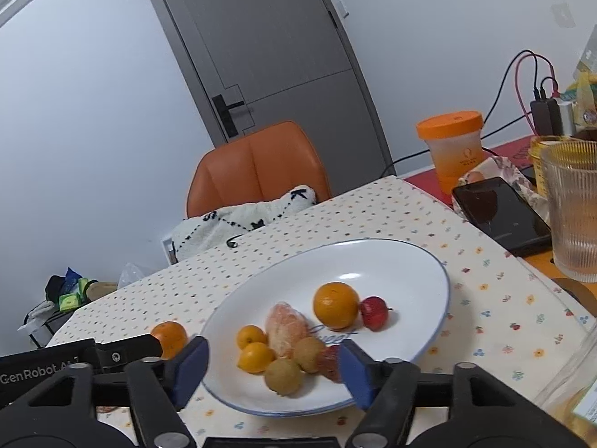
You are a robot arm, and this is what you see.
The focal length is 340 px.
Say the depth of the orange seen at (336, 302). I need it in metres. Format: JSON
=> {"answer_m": 0.258}
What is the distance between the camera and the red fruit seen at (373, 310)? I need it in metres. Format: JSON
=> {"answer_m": 0.246}
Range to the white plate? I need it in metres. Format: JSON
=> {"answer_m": 0.280}
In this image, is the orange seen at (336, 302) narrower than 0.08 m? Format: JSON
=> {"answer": true}
